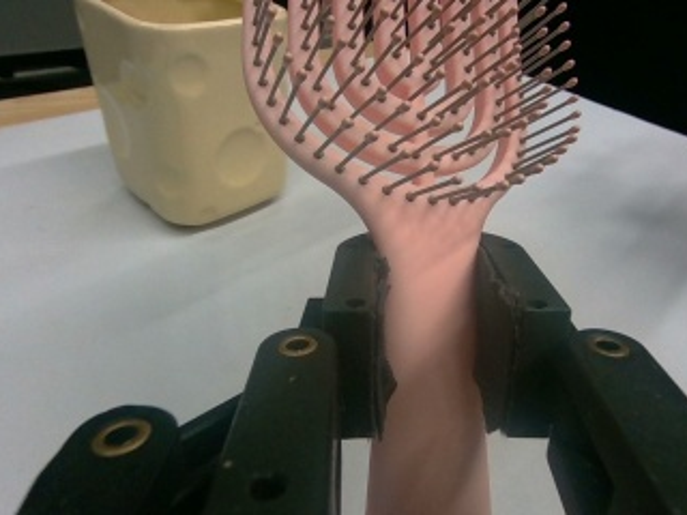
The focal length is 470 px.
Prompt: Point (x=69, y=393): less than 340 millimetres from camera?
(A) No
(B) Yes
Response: (B)

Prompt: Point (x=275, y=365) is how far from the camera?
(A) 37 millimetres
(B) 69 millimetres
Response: (B)

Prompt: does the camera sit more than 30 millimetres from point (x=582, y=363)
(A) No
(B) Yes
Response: (B)

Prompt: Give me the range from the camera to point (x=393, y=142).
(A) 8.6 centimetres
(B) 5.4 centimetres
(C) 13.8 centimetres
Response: (A)

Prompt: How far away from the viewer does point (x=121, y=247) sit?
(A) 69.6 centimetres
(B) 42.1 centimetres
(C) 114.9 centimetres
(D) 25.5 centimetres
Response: (D)

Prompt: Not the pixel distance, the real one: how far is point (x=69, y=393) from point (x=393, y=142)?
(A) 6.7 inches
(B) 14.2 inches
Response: (A)

